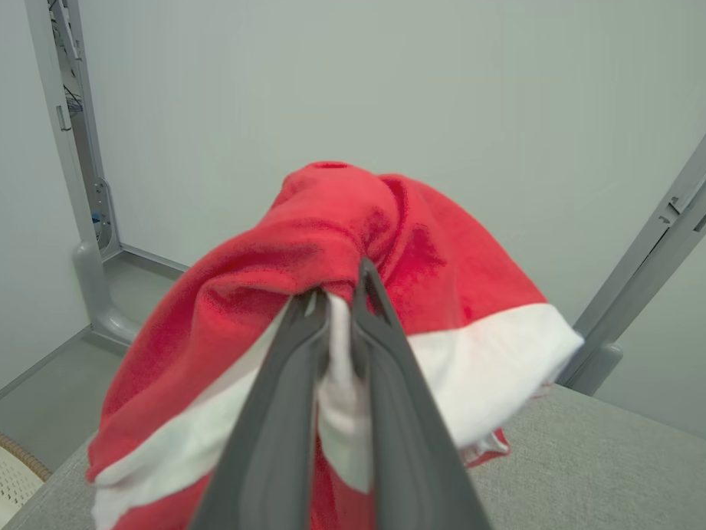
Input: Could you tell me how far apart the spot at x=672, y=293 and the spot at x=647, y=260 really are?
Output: 6.8 cm.
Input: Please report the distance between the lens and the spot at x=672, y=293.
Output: 56.7 cm.
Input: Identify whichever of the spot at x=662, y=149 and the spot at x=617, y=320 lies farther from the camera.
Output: The spot at x=617, y=320.
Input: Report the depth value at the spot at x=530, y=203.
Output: 55.8 cm.
